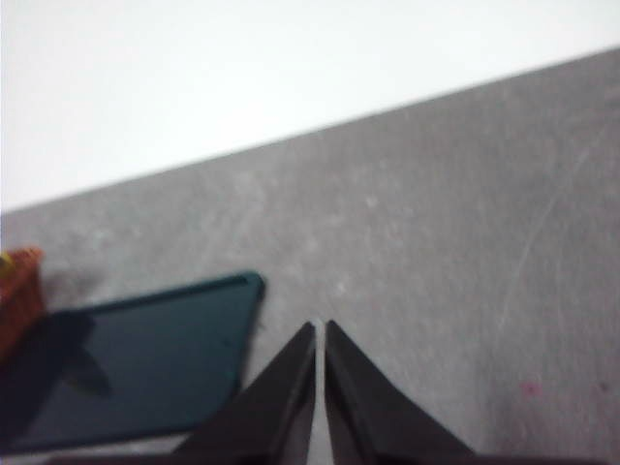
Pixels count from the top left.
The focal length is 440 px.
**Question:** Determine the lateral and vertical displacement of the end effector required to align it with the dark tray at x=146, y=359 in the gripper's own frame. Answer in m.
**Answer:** 0.146 m to the left / 0.165 m down

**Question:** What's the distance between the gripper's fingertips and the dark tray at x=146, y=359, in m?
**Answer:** 0.300 m

